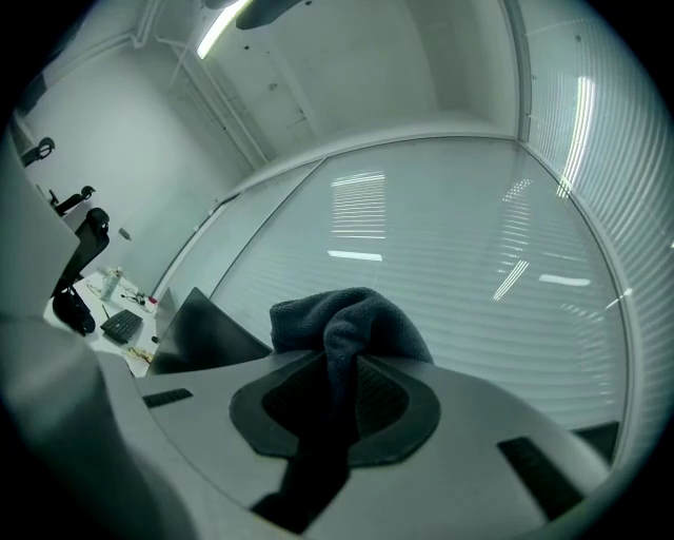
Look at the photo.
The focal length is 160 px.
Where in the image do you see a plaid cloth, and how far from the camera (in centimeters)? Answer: Can't see any plaid cloth.
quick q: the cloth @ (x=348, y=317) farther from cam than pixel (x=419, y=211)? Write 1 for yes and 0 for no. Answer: 0
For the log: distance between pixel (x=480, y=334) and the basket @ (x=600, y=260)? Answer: Basket not visible.
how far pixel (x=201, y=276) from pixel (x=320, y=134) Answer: 248 centimeters.
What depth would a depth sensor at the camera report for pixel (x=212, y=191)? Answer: 218 centimeters.
